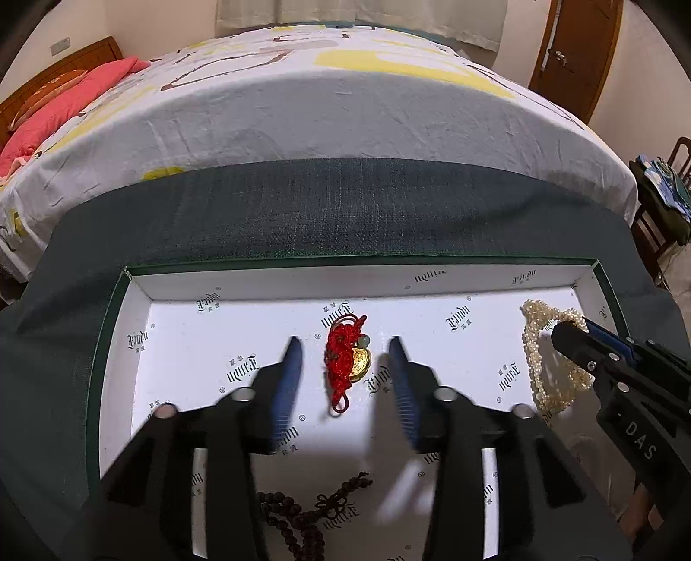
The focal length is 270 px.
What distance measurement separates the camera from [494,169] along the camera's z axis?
0.259 meters

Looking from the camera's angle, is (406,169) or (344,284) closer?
(344,284)

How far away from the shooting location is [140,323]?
0.127m

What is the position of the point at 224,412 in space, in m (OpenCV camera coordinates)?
(-0.038, 0.042, 0.070)

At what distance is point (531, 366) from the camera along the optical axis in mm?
129

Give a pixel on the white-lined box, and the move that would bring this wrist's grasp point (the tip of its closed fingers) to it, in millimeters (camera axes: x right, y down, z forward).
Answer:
(143, 287), offset (-123, -30, -2)

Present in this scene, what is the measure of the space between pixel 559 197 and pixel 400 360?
0.333 meters

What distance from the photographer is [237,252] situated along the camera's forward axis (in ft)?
0.598

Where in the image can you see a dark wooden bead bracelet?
(298,522)

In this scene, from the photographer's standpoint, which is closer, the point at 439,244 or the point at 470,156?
the point at 439,244

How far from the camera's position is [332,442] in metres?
0.108

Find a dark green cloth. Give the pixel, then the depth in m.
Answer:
(346, 207), 0.210 m

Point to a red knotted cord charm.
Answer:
(343, 362)

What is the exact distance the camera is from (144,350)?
4.87 inches

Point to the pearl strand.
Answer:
(535, 359)

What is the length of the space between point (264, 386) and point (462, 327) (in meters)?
0.112

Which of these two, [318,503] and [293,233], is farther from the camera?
[293,233]

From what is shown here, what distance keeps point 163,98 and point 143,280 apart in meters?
0.280

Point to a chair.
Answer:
[661, 203]

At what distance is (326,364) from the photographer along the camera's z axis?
12.2 centimetres

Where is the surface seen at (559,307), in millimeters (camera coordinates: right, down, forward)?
(159, 22, 151)

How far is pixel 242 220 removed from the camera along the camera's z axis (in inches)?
7.93

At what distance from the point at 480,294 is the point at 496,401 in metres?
0.068
